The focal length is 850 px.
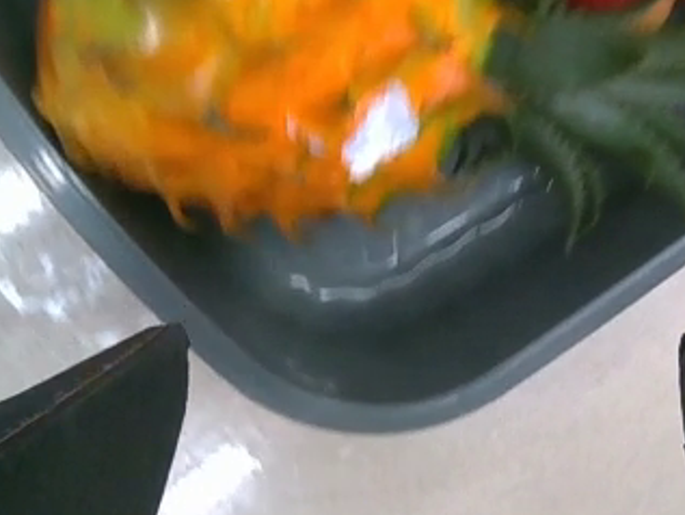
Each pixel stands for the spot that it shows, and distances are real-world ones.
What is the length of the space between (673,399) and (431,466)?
9.6 centimetres

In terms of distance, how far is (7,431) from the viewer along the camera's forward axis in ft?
0.335

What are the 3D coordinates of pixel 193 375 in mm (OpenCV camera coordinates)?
(-46, 37, 280)

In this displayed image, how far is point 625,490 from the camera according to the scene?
12.21 inches

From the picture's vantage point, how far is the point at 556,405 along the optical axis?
0.986 feet

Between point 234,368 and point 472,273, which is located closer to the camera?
point 234,368

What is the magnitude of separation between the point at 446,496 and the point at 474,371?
0.087 m

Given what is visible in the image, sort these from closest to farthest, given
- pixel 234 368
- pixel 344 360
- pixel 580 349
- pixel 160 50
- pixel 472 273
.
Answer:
pixel 160 50 → pixel 234 368 → pixel 344 360 → pixel 472 273 → pixel 580 349

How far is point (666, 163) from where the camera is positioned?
22.1 cm

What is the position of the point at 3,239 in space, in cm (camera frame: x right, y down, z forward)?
(-9.8, -0.6, 26.5)

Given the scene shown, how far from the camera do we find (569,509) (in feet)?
1.009

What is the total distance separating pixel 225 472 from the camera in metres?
0.286

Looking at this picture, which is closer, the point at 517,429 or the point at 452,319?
the point at 452,319

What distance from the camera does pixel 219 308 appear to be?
0.735 feet

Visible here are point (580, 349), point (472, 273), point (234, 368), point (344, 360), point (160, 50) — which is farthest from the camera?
point (580, 349)

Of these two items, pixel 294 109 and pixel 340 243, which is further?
pixel 340 243

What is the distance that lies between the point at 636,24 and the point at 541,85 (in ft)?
0.189

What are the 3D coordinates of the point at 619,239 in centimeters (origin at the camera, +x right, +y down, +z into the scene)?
(8.4, -0.5, 24.7)

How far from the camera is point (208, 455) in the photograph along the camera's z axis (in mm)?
284

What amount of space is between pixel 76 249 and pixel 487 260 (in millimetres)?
126

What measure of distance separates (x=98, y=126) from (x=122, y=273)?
4.1 cm

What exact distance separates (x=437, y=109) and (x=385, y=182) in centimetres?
2.2

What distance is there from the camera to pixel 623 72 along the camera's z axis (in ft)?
0.695
